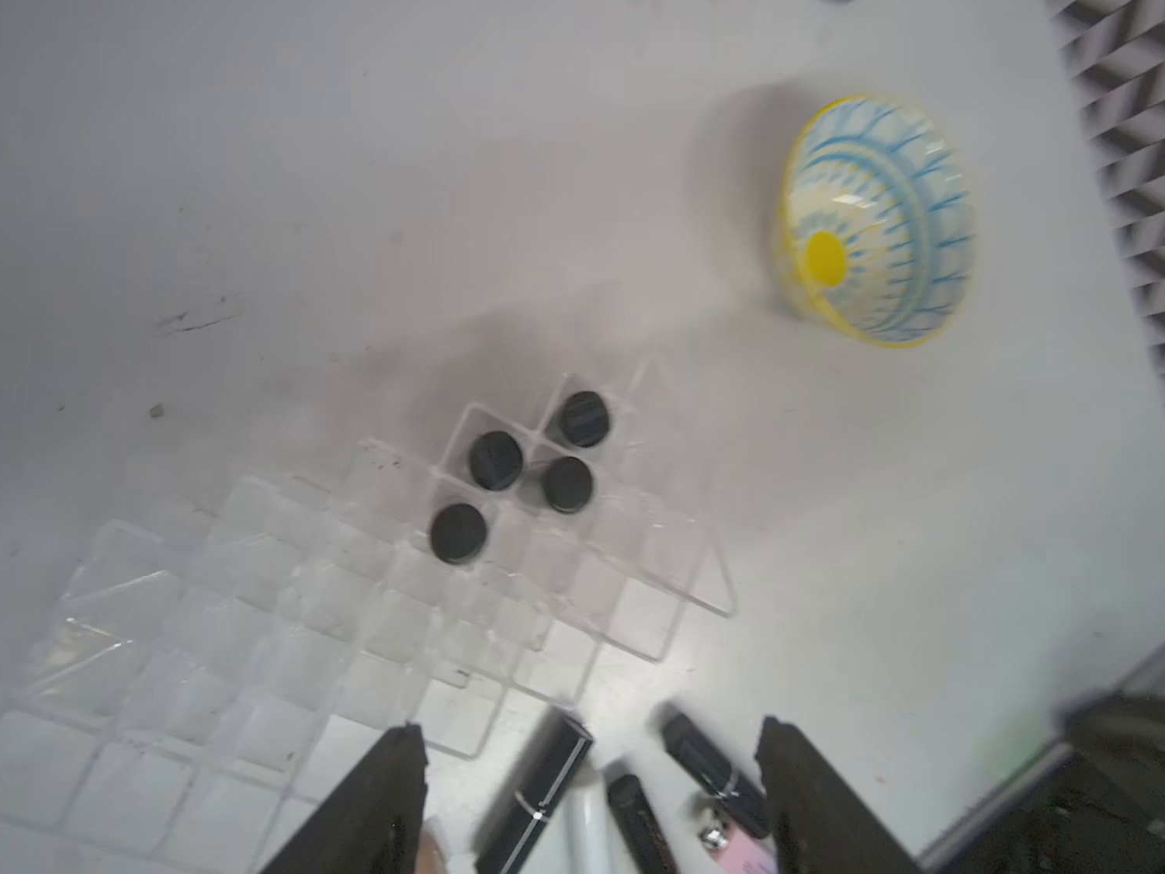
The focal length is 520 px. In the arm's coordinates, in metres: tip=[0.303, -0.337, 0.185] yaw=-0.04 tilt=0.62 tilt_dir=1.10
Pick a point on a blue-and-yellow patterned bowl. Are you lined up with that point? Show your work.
Blue-and-yellow patterned bowl: pixel (909, 184)
Going straight down, the gripper lands at: (471, 581)
Gap right in the picture ~ 0.238 m
Gap up in the picture ~ 0.208 m
Picture right, in the arm's axes = (cos(yaw), sin(yaw)) = (cos(-0.04), sin(-0.04)) = (0.999, -0.040)
Picture up, in the arm's axes = (-sin(yaw), cos(yaw)) = (0.040, 0.999)
Move = gap right * picture right + gap up * picture up = 0.238 * (0.999, -0.040) + 0.208 * (0.040, 0.999) = (0.246, 0.198) m
Target = tip + move = (0.303, -0.337) + (0.246, 0.198) = (0.549, -0.139) m
Length of the move = sqrt(0.246**2 + 0.198**2) = 0.316 m
Lined up (within 0.02 m)? 0.316 >= 0.02, so no
